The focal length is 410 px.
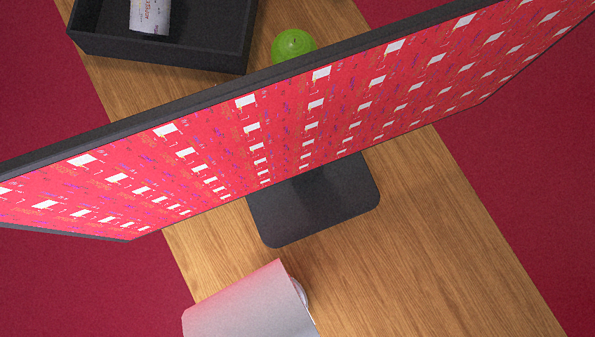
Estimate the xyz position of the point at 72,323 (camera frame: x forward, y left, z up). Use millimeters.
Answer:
(1525, 835, -574)

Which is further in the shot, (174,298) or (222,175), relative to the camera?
(174,298)

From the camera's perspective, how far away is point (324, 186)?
0.714 meters

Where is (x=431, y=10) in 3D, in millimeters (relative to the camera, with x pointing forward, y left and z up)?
(269, -88, 104)

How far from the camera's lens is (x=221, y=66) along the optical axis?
740mm

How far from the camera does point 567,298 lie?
1.597 m

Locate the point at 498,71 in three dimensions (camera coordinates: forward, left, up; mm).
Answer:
(471, -230, 111)

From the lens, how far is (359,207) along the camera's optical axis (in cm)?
70.7

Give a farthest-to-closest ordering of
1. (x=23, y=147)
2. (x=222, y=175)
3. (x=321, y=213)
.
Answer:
(x=23, y=147) > (x=321, y=213) > (x=222, y=175)

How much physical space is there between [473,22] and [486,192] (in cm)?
153.9

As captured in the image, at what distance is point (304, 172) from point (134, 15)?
404 mm

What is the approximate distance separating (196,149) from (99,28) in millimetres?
595

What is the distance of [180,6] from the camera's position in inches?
31.16

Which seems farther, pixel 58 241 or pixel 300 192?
pixel 58 241

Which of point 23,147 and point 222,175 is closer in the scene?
point 222,175

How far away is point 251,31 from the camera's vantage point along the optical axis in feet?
2.511

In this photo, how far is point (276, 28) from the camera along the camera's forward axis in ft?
2.593

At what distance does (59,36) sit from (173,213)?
1.668 meters

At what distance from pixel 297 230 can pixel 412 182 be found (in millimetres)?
224

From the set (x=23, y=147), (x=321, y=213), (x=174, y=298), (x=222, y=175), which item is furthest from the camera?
(x=23, y=147)

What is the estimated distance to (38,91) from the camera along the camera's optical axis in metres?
1.723

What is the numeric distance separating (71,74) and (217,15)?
125.5 centimetres

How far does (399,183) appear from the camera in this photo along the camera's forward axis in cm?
72.9
